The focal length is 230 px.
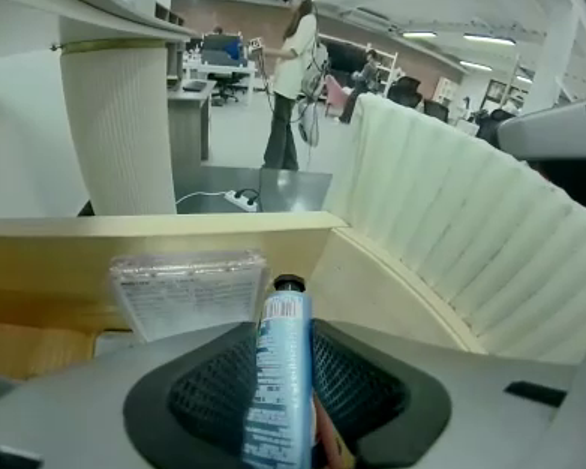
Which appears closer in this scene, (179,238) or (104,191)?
(179,238)

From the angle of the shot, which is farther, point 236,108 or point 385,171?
point 236,108

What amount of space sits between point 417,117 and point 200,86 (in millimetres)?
1901

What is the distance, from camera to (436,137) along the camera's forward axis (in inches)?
3.45

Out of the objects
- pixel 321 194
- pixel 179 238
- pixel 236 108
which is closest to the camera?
pixel 179 238

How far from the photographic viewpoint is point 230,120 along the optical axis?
10.399 feet

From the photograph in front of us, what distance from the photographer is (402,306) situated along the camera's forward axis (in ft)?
0.371

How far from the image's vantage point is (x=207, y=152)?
204.7 cm

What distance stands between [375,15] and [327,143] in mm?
4575

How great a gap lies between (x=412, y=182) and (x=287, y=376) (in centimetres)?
11.0

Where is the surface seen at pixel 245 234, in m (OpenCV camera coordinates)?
(-0.025, 0.000, 0.115)

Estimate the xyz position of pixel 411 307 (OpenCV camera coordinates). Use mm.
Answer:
(61, 39, 109)

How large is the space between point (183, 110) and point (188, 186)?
1.666ft

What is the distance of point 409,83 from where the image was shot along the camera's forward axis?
230.0 centimetres

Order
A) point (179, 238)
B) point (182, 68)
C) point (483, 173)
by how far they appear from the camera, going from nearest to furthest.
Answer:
point (483, 173) → point (179, 238) → point (182, 68)

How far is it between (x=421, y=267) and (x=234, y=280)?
101 millimetres

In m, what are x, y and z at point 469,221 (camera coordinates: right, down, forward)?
(0.079, -0.004, 0.088)

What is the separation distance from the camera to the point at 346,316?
0.143 m

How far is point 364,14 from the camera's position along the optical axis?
4.037 meters

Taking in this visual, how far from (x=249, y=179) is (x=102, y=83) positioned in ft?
3.469

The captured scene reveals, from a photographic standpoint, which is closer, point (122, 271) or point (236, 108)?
point (122, 271)

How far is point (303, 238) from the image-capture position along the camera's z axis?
131 mm

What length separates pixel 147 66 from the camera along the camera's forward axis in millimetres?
389
